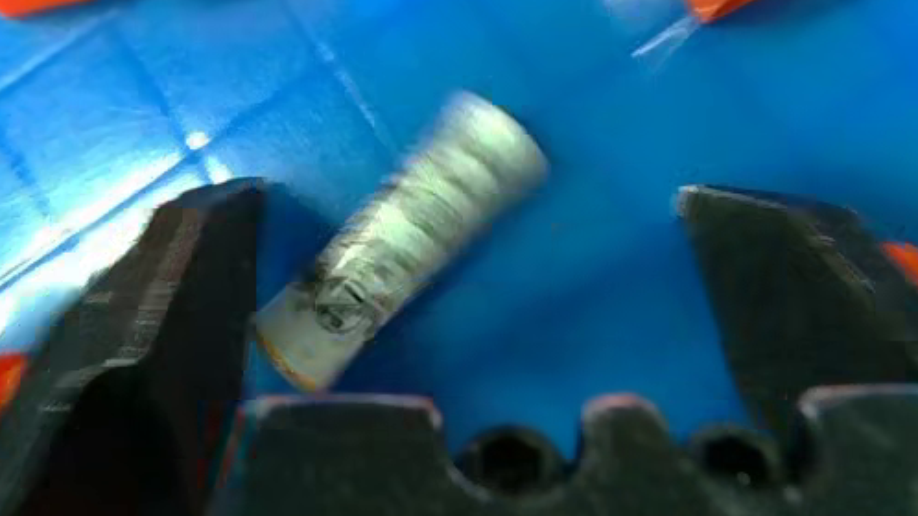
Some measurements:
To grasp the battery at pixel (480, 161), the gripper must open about 0.5 inches.
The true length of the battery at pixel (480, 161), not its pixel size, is 1.9 inches.
